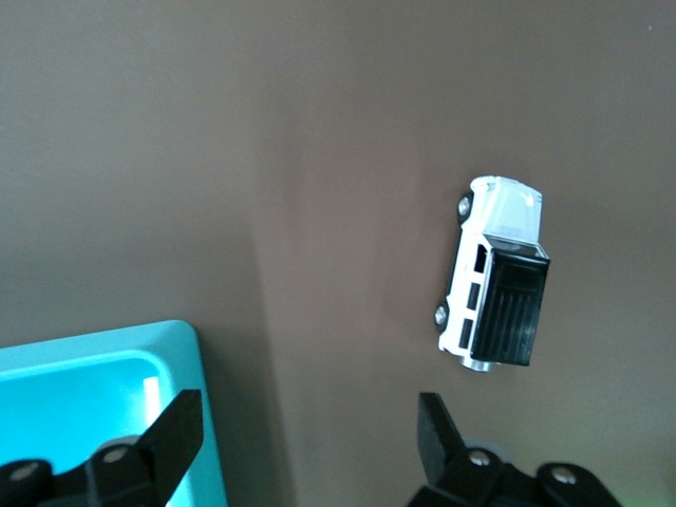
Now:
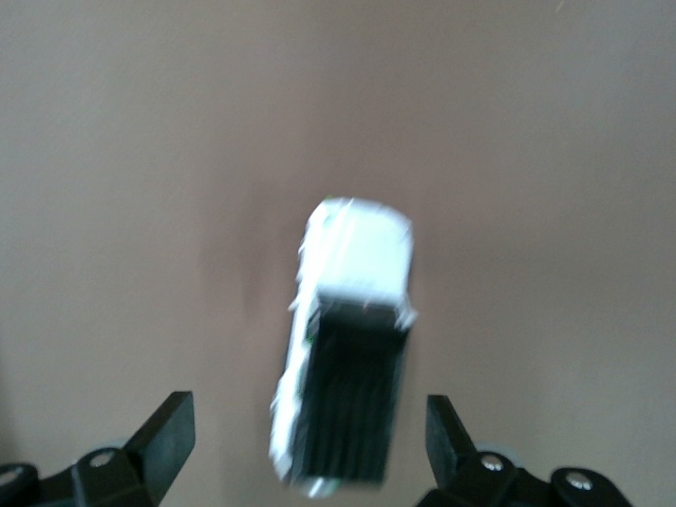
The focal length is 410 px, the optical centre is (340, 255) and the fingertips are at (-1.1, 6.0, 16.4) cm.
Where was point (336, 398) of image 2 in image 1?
[501, 307]
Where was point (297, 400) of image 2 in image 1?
[474, 308]
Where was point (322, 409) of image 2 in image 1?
[493, 313]
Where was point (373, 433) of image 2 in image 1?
[524, 332]
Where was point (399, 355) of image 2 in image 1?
[543, 280]
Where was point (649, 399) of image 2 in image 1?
out of view
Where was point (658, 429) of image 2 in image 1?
out of view
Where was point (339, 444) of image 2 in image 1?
[502, 338]
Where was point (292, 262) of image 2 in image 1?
[450, 217]
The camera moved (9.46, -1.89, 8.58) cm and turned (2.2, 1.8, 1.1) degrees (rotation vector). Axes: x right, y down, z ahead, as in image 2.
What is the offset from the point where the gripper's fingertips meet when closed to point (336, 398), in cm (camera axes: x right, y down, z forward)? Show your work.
Match in image 1: (501, 307)
Lens distortion: small
Corrected for the turn = (501, 307) rotated by (-2.2, -1.8, -1.1) degrees = (488, 319)
Parallax in x = 488 - 336 = 152 px
Pixels from centre = 488 - 340 = 148 px
Depth = (focal length * move right - pixels from centre * move ahead) / parallax = (410 * 9.46 - 148 * 8.58) / 152 = (3878.6 - 1269.84) / 152 = 2608.76 / 152 = 17.2 cm
Right of the camera = (x - centre x) * depth / focal length = (336 - 340) * 17.2 / 410 = -0.2 cm
Down from the camera = (y - centre y) * depth / focal length = (398 - 255) * 17.2 / 410 = 6.0 cm
Offset = (right, down, depth) - fingertips = (-0.2, 6.0, 17.2) - (-1.1, 6.0, 16.4) = (0.9, 0.0, 0.8) cm
Would the fingertips close on that exact spot? maybe
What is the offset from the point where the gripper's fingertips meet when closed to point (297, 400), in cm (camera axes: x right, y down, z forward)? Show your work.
Match in image 1: (474, 308)
Lens distortion: small
Corrected for the turn = (474, 308) rotated by (-2.2, -1.8, -1.1) degrees = (462, 321)
Parallax in x = 462 - 297 = 165 px
Pixels from centre = 462 - 340 = 122 px
Depth = (focal length * move right - pixels from centre * move ahead) / parallax = (410 * 9.46 - 122 * 8.58) / 165 = (3878.6 - 1046.76) / 165 = 2831.84 / 165 = 17.2 cm
Right of the camera = (x - centre x) * depth / focal length = (297 - 340) * 17.2 / 410 = -1.8 cm
Down from the camera = (y - centre y) * depth / focal length = (400 - 255) * 17.2 / 410 = 6.1 cm
Offset = (right, down, depth) - fingertips = (-1.8, 6.1, 17.2) - (-1.1, 6.0, 16.4) = (-0.7, 0.1, 0.8) cm
Would the fingertips close on that exact spot? maybe
